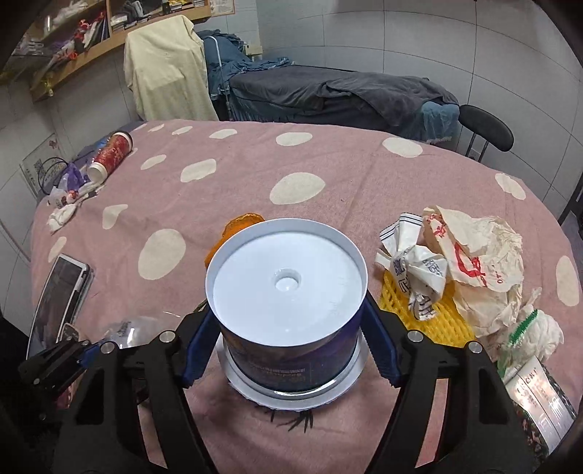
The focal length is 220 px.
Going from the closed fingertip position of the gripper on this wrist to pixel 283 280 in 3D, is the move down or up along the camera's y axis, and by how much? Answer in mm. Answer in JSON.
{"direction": "up", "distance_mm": 19}

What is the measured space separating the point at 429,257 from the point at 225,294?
0.397 feet

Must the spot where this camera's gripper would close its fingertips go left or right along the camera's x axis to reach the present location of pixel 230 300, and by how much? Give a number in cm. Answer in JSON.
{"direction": "left", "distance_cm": 2.4}

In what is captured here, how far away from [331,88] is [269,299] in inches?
32.22

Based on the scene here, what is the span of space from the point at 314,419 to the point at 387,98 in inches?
30.51

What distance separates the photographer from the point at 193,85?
0.981 metres

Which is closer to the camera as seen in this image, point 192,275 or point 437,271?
point 437,271

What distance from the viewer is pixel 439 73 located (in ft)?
2.509

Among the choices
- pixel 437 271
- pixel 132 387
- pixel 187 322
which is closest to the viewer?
pixel 132 387

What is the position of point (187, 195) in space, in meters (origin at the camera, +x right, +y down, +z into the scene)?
(-0.160, -0.063, 0.312)

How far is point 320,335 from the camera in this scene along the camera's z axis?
0.225ft

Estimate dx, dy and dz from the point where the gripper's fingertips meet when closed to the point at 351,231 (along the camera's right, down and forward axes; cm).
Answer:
(5.6, -4.2, 8.2)

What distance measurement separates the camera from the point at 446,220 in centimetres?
15.1

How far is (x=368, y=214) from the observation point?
22.4 cm

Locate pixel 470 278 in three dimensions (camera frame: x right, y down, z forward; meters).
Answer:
(0.129, 0.030, 0.123)

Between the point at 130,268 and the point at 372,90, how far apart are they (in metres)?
0.781

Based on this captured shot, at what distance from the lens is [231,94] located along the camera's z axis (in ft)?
4.754

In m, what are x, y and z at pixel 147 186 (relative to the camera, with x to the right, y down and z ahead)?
(-0.282, -0.098, 0.363)

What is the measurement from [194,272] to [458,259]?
0.773 ft

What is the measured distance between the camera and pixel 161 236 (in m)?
0.252

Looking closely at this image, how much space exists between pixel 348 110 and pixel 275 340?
2.588 ft

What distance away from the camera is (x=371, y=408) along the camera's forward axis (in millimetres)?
105

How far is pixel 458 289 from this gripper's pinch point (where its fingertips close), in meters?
0.125

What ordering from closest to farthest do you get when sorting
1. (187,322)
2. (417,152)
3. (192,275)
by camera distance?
1. (187,322)
2. (192,275)
3. (417,152)

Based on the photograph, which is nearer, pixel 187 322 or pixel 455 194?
pixel 187 322

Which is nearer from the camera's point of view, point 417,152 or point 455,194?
point 455,194

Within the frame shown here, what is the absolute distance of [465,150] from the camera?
820 millimetres
